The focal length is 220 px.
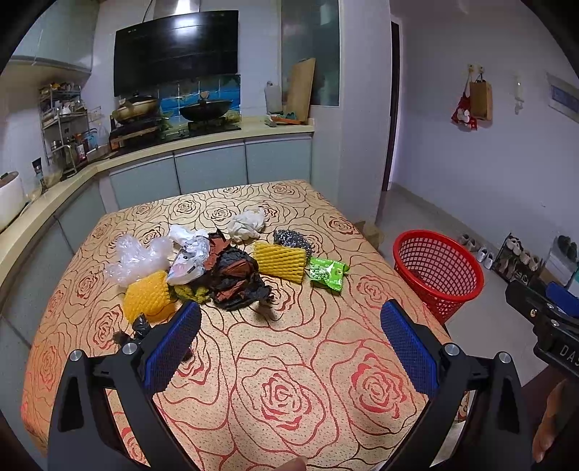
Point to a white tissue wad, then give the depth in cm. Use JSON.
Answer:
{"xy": [248, 225], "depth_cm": 38.6}

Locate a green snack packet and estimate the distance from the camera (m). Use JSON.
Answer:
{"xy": [327, 272], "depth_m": 0.305}

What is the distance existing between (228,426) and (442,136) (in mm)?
2371

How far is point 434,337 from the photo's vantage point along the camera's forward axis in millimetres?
71

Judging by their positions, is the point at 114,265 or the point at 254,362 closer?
the point at 254,362

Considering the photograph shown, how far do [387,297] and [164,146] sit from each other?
107.6 cm

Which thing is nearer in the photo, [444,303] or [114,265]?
[114,265]

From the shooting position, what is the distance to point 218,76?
118.0 centimetres

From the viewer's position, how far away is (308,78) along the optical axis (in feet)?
3.205

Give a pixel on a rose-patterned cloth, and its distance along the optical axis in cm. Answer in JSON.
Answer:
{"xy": [289, 391], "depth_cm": 18.6}

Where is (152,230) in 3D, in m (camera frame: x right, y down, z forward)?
(-0.306, -0.023, 0.434)

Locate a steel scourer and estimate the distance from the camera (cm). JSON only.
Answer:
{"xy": [291, 238], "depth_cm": 33.3}

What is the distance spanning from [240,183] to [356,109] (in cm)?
69.6

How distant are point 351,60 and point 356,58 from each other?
3.1 cm

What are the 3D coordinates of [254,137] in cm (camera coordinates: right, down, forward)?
(-17.6, -52.3, 104.1)

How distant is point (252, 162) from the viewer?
110.4 centimetres

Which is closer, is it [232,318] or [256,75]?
[232,318]

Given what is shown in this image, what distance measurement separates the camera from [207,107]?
960 mm

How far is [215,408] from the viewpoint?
0.542ft

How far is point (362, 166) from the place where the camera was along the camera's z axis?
1.059 metres

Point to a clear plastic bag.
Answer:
(135, 259)

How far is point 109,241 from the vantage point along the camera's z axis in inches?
15.67
